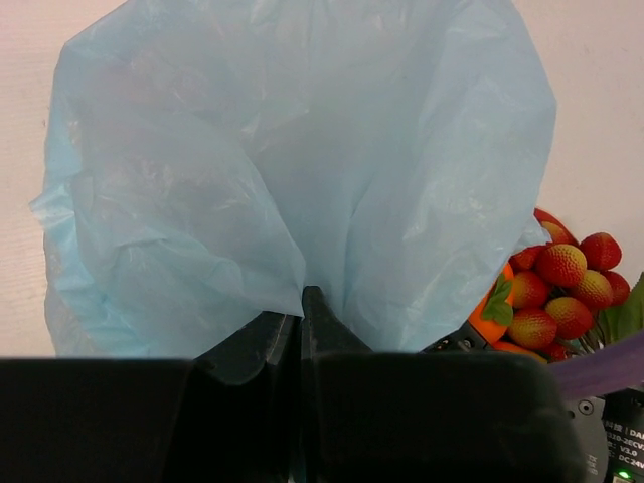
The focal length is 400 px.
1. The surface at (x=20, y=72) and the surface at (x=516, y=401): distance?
0.410m.
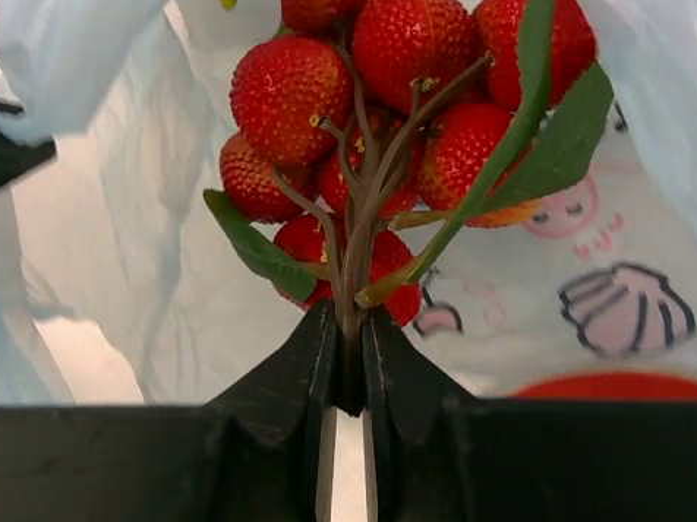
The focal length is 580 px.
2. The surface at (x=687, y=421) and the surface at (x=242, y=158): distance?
0.143m.
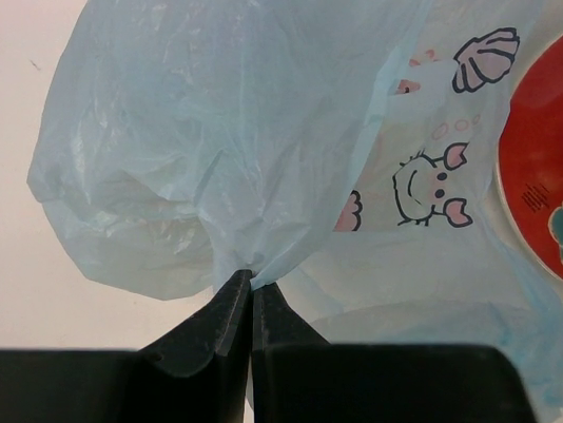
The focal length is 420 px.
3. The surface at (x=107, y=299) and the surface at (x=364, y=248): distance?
0.224m.
